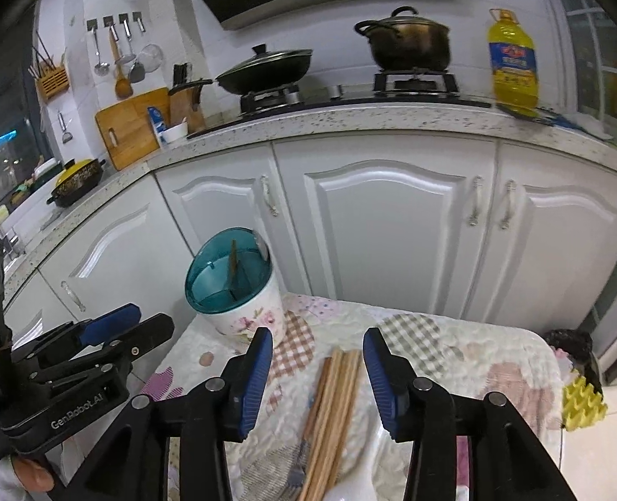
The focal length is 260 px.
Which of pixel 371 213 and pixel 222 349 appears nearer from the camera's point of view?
pixel 222 349

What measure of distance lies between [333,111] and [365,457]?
502 mm

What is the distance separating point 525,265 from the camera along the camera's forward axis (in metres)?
0.438

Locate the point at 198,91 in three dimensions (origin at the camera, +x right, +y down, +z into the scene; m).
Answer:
(-0.463, -0.679, 0.866)

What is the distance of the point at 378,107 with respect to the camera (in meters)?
0.370

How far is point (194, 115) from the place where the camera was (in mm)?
915

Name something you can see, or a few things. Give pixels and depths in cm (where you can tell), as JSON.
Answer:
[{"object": "white spoon", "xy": [360, 483], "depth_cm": 17.7}, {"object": "speckled counter", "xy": [353, 114], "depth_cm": 39.3}, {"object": "white floral utensil holder", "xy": [244, 303], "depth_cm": 27.2}, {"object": "yellow oil bottle", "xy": [512, 57]}, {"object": "cutting board", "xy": [130, 127], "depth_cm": 79.0}]

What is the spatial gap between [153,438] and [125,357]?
8.6cm

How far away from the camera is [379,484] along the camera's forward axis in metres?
0.172

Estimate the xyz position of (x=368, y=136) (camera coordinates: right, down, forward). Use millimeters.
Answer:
(108, -210, 429)

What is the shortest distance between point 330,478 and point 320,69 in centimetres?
115.4

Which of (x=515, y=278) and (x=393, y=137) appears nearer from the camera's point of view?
(x=393, y=137)

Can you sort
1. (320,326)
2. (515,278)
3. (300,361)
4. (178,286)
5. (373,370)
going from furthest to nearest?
(178,286), (515,278), (320,326), (300,361), (373,370)

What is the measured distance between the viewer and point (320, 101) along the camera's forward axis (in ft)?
1.662

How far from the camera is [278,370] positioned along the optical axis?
31.5 centimetres

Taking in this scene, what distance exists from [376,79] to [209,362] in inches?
30.49

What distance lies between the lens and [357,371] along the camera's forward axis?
0.950ft

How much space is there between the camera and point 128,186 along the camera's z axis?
2.006 ft
